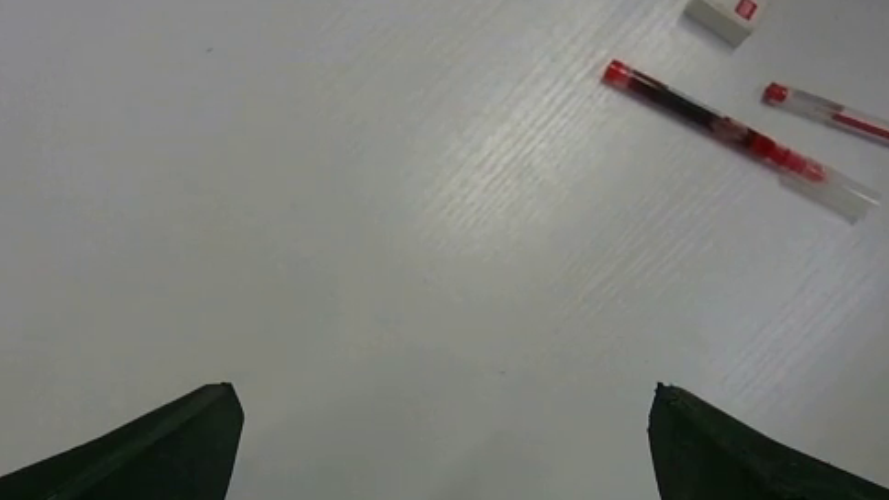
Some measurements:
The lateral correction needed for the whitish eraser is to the right.
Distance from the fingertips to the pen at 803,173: 26 cm.
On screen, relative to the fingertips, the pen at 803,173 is higher.
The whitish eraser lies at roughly 32 cm from the camera.
